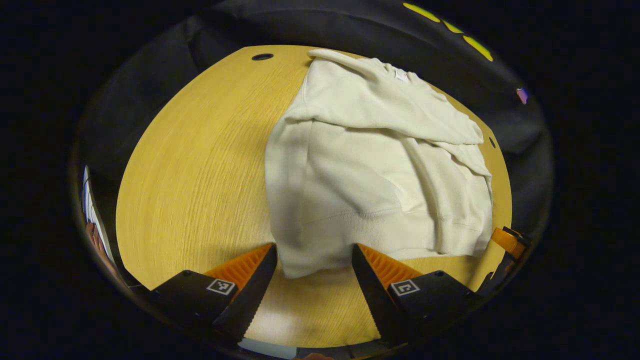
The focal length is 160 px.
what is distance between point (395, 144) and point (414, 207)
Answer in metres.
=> 0.091 m
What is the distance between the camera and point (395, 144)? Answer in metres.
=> 0.176 m
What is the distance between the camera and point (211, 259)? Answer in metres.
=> 0.126 m
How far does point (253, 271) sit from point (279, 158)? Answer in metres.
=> 0.115 m
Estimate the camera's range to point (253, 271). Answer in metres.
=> 0.081 m
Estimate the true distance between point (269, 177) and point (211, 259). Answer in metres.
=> 0.124 m
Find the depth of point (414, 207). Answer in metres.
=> 0.162 m
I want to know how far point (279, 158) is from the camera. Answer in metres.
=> 0.152 m
